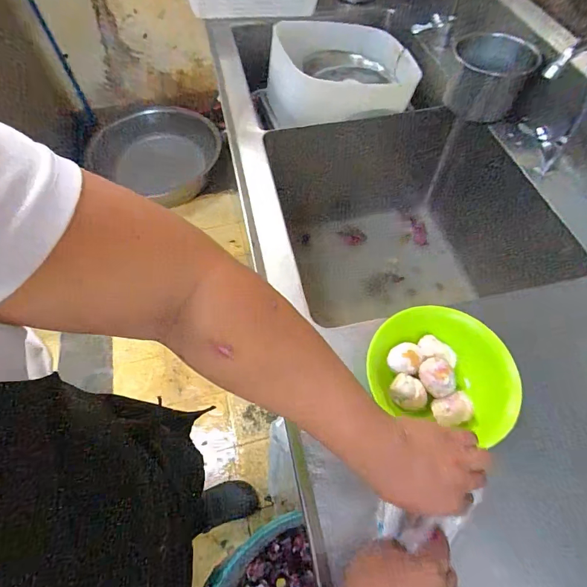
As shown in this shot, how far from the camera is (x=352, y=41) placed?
108.0cm

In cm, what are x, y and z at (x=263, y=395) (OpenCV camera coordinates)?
(-2.5, 8.5, 31.2)

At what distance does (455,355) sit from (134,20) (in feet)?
6.76

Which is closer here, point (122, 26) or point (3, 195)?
point (3, 195)

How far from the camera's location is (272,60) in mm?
1057

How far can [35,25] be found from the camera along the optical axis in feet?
5.28

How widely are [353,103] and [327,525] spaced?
104.1 centimetres

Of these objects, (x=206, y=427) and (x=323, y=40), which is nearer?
(x=323, y=40)

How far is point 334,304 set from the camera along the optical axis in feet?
3.70

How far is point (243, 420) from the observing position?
4.266 ft

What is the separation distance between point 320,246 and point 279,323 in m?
0.85

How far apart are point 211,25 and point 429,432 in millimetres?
1216

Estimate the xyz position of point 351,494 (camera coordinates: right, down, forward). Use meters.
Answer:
(0.071, 0.249, 0.461)

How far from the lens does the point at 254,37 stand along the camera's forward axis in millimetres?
1060

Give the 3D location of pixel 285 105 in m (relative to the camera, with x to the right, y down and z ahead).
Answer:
(-0.025, -0.566, 1.123)

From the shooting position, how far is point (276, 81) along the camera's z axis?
107.5 centimetres

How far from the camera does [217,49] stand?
3.484 feet

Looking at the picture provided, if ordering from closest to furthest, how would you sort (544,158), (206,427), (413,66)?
1. (544,158)
2. (413,66)
3. (206,427)

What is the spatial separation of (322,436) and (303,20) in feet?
3.85

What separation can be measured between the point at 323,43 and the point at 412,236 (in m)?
0.62

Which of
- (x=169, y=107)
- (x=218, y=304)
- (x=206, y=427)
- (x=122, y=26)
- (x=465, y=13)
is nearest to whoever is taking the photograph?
(x=218, y=304)

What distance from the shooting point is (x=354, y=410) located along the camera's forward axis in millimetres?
346

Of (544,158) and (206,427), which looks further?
(206,427)
